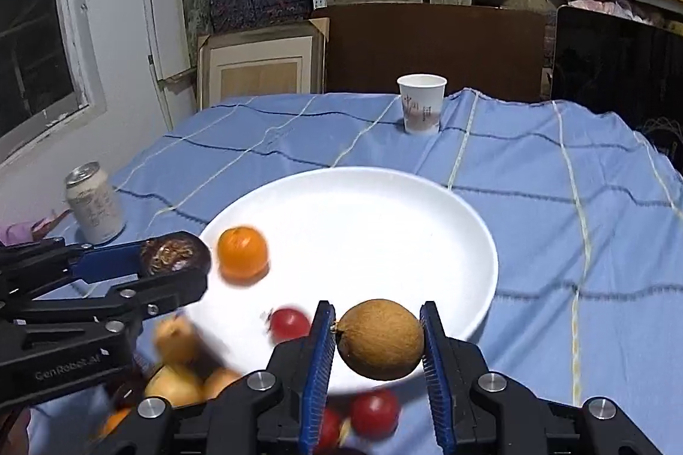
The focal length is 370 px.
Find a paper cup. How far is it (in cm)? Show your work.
Position in the image: (421, 90)
Endpoints: (402, 104), (441, 104)
Size in pixels = 441 - 402 = 39 px
Actual size ≈ 5.8 cm
Distance from the camera = focal length · actual size / size in pixels = 370 · 5.8 / 39 = 55.0 cm
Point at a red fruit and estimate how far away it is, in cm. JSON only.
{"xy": [374, 412], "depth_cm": 19.3}
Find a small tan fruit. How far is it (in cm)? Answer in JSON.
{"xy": [377, 336], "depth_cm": 10.4}
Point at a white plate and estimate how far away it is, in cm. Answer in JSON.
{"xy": [351, 236], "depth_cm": 35.1}
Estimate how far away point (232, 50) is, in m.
1.407
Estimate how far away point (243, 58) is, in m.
1.401
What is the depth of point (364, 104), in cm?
66.4
